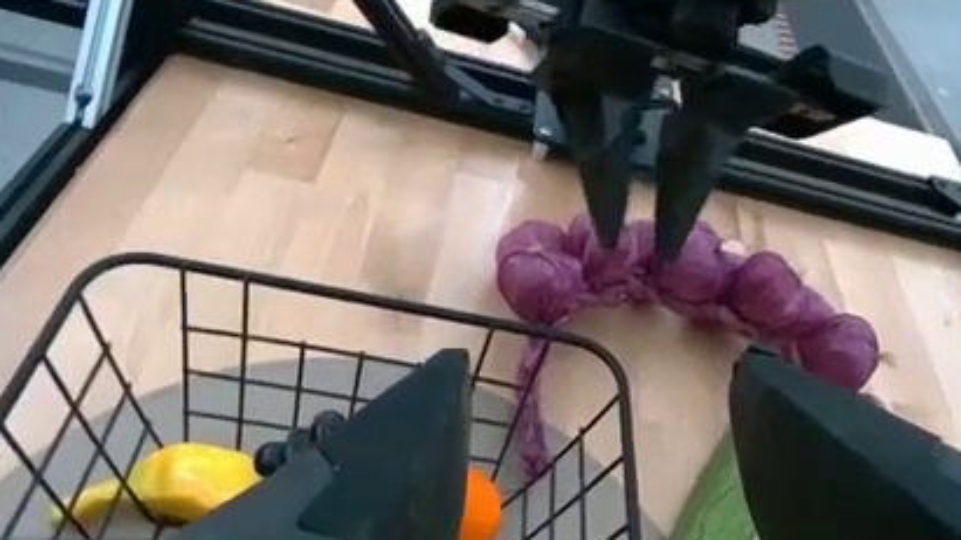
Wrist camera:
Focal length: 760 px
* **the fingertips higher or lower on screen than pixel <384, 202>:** Lower
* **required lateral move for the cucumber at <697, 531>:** Right
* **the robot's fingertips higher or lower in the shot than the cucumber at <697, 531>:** Higher
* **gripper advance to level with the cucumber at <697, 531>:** 218 millimeters
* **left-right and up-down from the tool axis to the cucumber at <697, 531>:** 72 millimeters right, then 211 millimeters down
